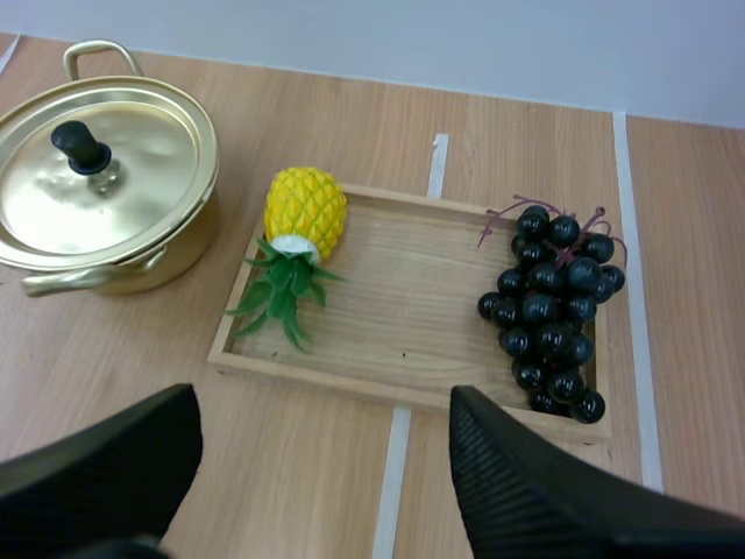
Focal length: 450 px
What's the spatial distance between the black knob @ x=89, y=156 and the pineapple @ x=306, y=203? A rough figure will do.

144 mm

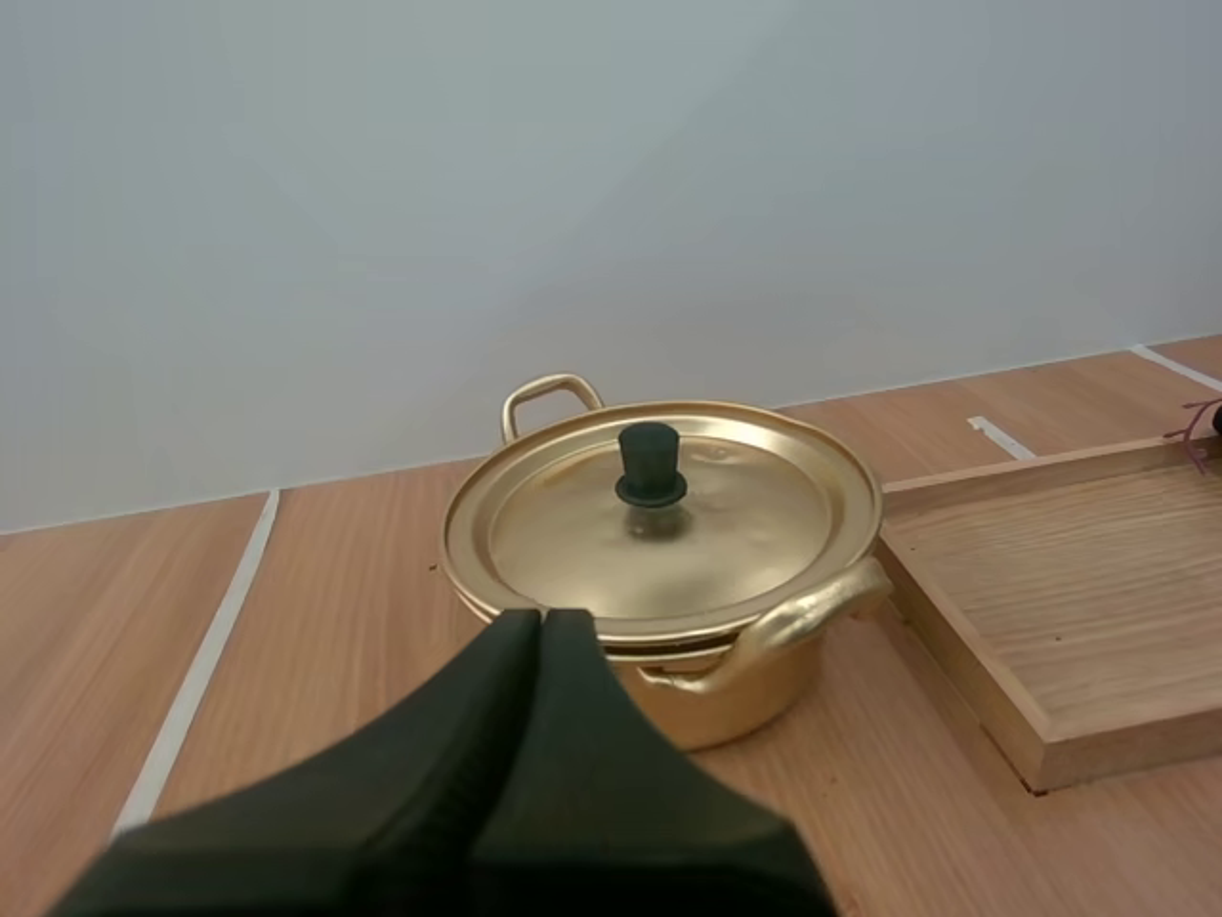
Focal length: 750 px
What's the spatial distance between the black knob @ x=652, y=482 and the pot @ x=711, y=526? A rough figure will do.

28 mm

